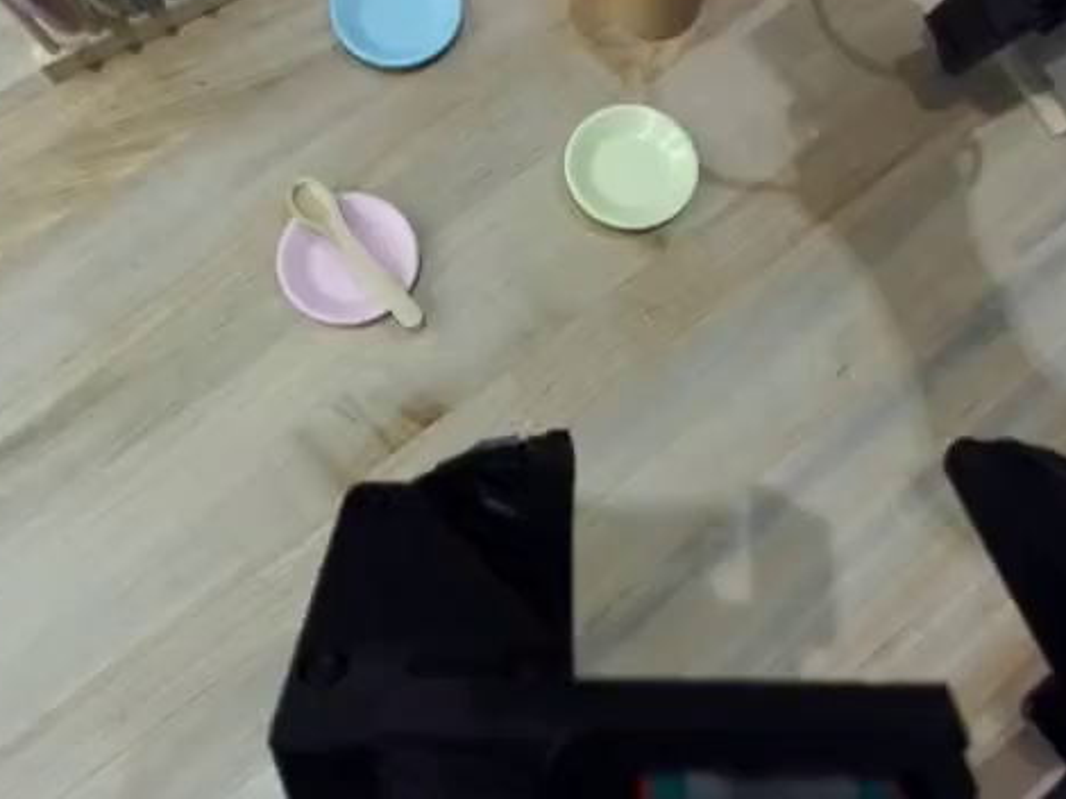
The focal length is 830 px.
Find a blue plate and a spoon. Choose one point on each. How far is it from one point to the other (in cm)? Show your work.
Blue plate: pixel (393, 17), depth ≈ 50.8 cm
Spoon: pixel (314, 205), depth ≈ 47.1 cm
Difference across the image ≈ 13.0 cm
Depth difference = 50.8 − 47.1 = 3.7 cm
Total distance = √(difference across the image² + depth difference²) = √(13.0² + 3.7²) = 13.5 cm
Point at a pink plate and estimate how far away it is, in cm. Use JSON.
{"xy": [318, 287], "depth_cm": 47.0}
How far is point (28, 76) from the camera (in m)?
0.493
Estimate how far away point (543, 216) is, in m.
0.490
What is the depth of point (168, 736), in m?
0.421
